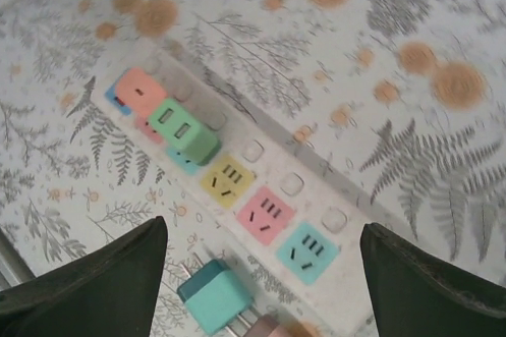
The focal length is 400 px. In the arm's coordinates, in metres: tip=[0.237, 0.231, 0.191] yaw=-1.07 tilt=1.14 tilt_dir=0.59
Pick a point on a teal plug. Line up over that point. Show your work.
Teal plug: pixel (182, 131)
Going straight down, the gripper lands at: (304, 257)
Error right in the picture ≈ -0.081 m
Error up in the picture ≈ 0.085 m
Picture right, in the arm's axes = (cos(yaw), sin(yaw)) = (cos(-1.07), sin(-1.07)) = (0.480, -0.877)
Picture up, in the arm's axes = (-sin(yaw), cos(yaw)) = (0.877, 0.480)
Move = error right × picture right + error up × picture up = -0.081 × (0.480, -0.877) + 0.085 × (0.877, 0.480) = (0.036, 0.112) m
Target = tip + move = (0.237, 0.231) + (0.036, 0.112) = (0.273, 0.343) m
Distance to move = √(0.036² + 0.112²) = 0.118 m
Already lined up (within 0.02 m)? 0.118 ≥ 0.02, so no
